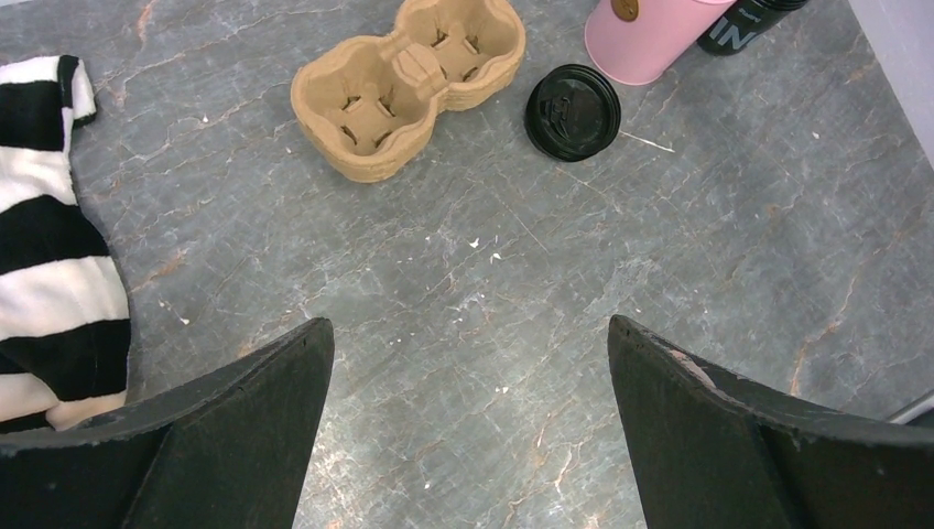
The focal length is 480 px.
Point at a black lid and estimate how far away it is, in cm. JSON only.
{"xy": [572, 109], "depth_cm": 48.1}
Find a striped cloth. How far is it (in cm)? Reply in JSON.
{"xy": [63, 292], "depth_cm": 35.7}
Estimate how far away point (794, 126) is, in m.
0.574
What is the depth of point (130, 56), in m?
0.436
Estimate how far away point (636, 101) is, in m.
0.534
